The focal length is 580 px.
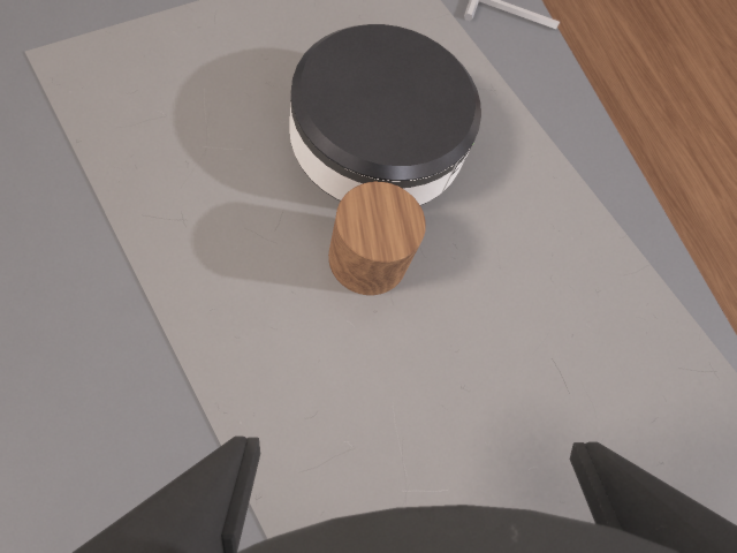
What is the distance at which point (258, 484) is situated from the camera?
21.4 cm

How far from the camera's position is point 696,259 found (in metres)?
1.281

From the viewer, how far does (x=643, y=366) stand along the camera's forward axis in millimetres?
256

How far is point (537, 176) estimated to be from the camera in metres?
0.288

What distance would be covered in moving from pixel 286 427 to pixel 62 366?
88 mm

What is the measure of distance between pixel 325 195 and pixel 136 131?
0.091 m

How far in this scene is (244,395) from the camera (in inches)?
8.89

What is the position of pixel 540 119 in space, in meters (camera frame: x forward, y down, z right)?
(0.305, -0.083, 0.091)

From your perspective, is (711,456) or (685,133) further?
(685,133)

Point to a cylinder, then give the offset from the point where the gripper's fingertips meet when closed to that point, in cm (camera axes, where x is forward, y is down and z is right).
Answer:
[374,237], offset (10.0, -5.1, -0.7)

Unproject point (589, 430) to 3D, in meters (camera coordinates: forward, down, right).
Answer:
(0.241, 0.064, 0.092)

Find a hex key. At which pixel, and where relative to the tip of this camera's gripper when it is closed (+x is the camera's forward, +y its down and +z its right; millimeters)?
(511, 12), offset (208, -186, 72)

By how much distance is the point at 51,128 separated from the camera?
0.854 ft

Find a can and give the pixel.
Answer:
(382, 112)

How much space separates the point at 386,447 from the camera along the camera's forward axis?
0.226m

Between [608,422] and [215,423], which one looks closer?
[215,423]

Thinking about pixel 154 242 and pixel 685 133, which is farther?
pixel 685 133

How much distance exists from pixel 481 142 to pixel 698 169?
1329 millimetres

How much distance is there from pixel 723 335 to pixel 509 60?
17.8cm

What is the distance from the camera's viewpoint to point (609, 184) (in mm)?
294
